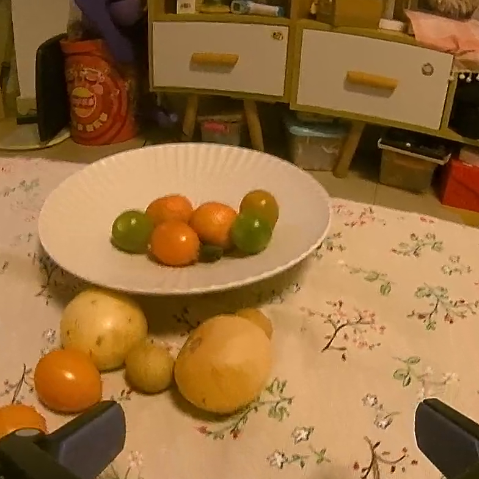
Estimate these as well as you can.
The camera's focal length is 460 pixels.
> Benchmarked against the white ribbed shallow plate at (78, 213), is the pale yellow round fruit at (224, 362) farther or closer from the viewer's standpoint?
Closer.
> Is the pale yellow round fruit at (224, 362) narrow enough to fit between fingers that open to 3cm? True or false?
False.
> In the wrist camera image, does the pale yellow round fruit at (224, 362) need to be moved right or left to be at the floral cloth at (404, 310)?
Right.
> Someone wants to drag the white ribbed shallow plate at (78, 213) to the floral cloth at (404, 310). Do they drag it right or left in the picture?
Right.
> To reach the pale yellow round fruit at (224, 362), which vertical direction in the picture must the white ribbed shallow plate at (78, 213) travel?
Down.
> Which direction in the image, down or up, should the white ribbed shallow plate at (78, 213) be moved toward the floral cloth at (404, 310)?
Down.
